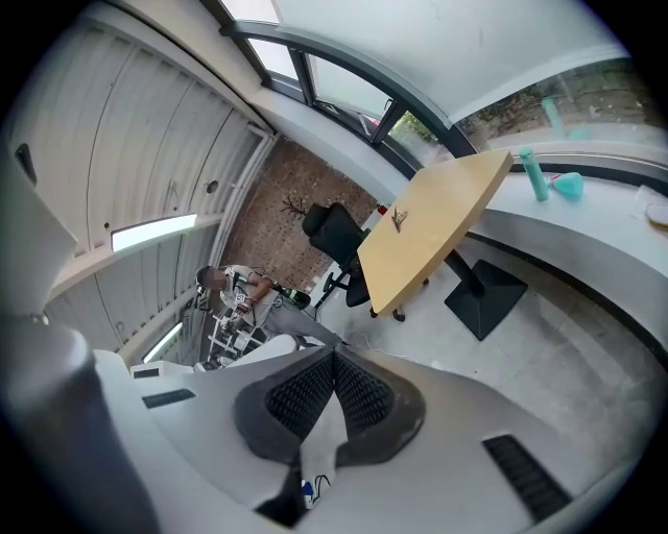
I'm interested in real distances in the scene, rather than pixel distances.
1. Kindly provide the distance between the spot at column 332, row 262 and the spot at column 324, row 259.
0.18 meters
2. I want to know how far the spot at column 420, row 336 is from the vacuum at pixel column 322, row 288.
not found
